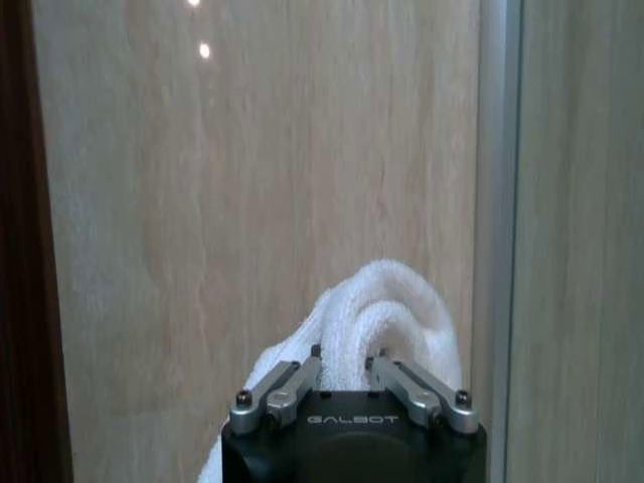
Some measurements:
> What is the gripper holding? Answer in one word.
Towel
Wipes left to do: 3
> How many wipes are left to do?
3 wipes
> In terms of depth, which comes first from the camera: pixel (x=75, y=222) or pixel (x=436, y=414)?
pixel (x=436, y=414)
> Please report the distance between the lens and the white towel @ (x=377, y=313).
17.4 cm
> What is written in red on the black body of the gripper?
The lettering is grey, not red.
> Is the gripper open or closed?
The gripper is partly closed, with its fingers around something.
